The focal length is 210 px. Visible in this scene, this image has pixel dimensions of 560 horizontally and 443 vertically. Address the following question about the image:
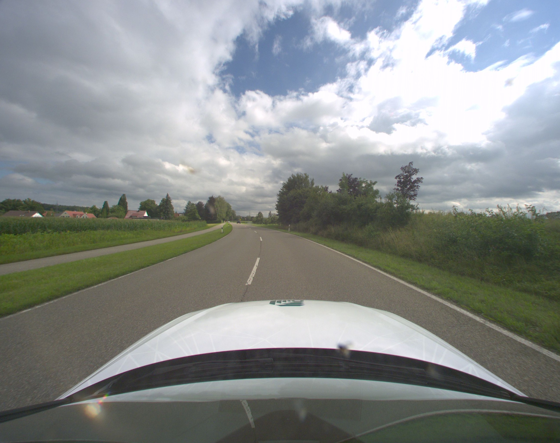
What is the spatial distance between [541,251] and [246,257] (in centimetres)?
935

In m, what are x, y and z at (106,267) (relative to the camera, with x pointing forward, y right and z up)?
(7.62, -6.47, -1.69)

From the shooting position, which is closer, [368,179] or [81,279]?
[81,279]

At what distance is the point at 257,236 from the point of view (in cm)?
2238

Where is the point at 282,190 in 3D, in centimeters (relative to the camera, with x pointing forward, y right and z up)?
(4764, -24, 656)

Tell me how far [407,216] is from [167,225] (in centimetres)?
3455

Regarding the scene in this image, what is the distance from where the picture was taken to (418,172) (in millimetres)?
19554

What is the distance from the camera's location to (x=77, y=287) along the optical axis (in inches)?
196

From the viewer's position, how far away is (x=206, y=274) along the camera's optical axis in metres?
6.40

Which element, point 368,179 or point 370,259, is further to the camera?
point 368,179

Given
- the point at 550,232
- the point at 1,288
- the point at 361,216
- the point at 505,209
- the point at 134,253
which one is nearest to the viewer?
the point at 1,288

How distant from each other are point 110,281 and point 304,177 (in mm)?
41283

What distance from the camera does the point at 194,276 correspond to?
20.1 ft

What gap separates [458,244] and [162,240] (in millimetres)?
21279

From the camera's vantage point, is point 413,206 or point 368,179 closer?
point 413,206

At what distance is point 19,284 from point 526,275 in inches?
514

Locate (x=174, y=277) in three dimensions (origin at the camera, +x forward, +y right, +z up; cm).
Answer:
(598, -311, -161)

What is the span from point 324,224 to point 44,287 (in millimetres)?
19907

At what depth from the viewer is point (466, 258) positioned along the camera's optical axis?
21.3ft

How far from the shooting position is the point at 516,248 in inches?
229

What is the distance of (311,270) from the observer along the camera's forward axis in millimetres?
6550

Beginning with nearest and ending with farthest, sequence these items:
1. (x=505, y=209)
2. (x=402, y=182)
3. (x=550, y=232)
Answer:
(x=550, y=232) < (x=505, y=209) < (x=402, y=182)

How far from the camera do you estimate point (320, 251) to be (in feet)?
34.3
